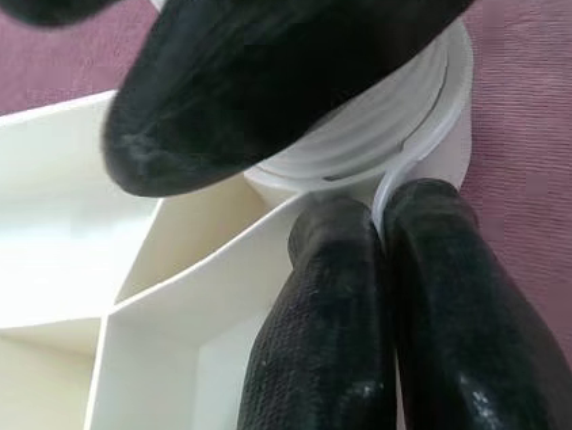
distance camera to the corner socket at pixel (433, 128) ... 3.9 in
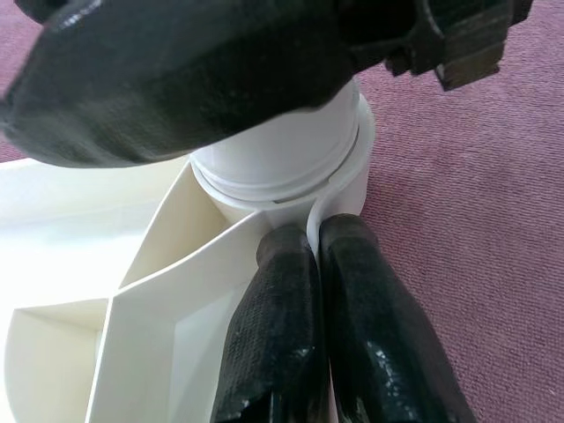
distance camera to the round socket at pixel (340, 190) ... 4.1 in
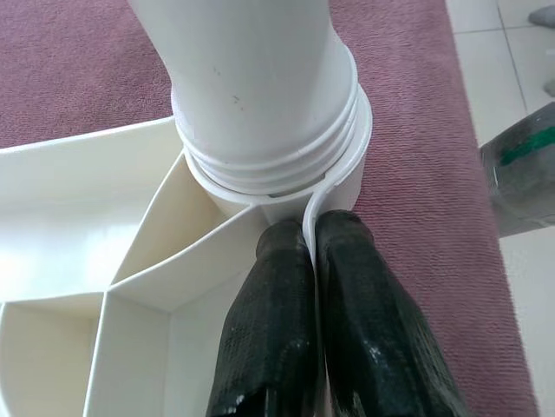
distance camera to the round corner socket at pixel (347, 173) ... 3.6 in
